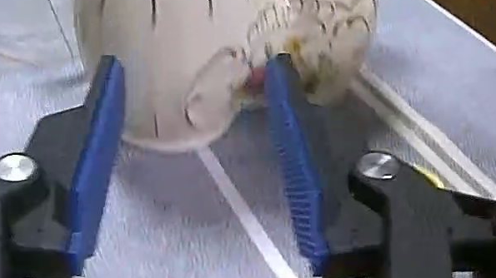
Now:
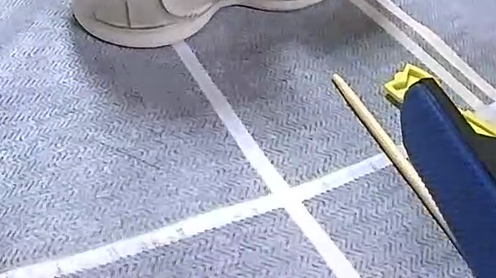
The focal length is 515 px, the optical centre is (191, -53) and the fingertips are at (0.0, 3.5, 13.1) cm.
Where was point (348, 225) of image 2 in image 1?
out of view
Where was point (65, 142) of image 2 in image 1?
[101, 249]
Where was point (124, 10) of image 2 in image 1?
[153, 124]
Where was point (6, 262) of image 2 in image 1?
out of view
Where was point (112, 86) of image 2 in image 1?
[142, 194]
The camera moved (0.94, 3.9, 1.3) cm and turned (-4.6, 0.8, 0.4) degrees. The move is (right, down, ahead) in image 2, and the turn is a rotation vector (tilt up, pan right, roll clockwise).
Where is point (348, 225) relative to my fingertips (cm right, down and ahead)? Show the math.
Same point in image 1: out of view, so can't triangulate
Depth ≈ 16.5 cm
Right of the camera ≈ 5.8 cm
Down from the camera ≈ 10.4 cm
From the fingertips = (right, down, depth) - fingertips = (5.8, 10.4, 16.5) - (0.0, 3.5, 13.1) = (5.8, 6.9, 3.4) cm
Is that point where the fingertips would close? no
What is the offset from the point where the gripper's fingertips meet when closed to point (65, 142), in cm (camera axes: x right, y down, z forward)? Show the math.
Same point in image 1: (101, 249)
Lens distortion: too large to triangulate
Depth ≈ 19.7 cm
Right of the camera ≈ -5.2 cm
Down from the camera ≈ 8.1 cm
From the fingertips = (right, down, depth) - fingertips = (-5.2, 8.1, 19.7) - (0.0, 3.5, 13.1) = (-5.2, 4.6, 6.6) cm
Is that point where the fingertips would close? no
